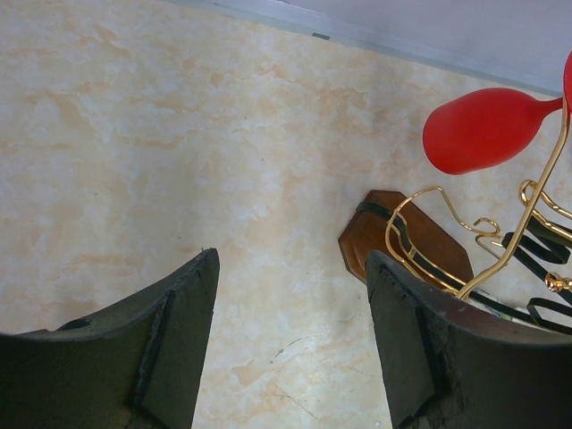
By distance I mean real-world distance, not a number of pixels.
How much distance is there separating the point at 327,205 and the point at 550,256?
26.1cm

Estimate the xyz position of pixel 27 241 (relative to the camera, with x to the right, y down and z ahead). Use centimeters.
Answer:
(-28.3, 2.9, 37.1)

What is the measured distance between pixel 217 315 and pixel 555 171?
62.8 centimetres

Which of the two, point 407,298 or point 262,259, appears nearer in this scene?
point 407,298

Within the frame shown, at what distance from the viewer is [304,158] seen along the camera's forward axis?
0.474m

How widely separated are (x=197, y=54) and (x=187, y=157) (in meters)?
0.134

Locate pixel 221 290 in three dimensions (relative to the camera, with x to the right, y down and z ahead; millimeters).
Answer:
(-85, 92, 428)

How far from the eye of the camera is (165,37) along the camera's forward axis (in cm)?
43.1

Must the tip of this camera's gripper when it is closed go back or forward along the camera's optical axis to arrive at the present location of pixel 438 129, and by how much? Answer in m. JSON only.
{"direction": "forward", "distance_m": 0.204}

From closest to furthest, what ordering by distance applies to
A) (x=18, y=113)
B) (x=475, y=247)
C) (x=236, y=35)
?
1. (x=18, y=113)
2. (x=236, y=35)
3. (x=475, y=247)

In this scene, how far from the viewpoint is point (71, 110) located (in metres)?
0.393

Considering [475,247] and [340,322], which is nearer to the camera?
[340,322]

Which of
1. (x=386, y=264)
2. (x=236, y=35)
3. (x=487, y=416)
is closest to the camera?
(x=487, y=416)

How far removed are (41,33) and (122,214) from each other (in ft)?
0.731

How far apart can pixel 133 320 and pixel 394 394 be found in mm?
81

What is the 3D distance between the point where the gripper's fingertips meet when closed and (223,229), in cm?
29.7

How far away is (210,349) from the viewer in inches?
16.49

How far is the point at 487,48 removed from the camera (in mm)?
550

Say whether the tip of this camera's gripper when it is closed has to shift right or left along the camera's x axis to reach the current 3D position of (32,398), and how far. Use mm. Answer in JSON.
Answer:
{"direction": "left", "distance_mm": 38}

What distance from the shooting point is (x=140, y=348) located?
7.5 centimetres

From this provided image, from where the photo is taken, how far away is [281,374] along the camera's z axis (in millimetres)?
442

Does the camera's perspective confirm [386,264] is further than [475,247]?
No

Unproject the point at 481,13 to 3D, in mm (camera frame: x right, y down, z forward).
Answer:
(264, -279, 478)

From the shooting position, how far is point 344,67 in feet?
1.652

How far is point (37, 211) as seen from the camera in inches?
14.78

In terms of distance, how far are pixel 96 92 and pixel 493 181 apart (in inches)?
23.36

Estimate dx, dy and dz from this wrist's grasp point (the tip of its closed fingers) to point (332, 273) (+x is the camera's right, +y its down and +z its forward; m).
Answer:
(0.055, 0.060, 0.324)
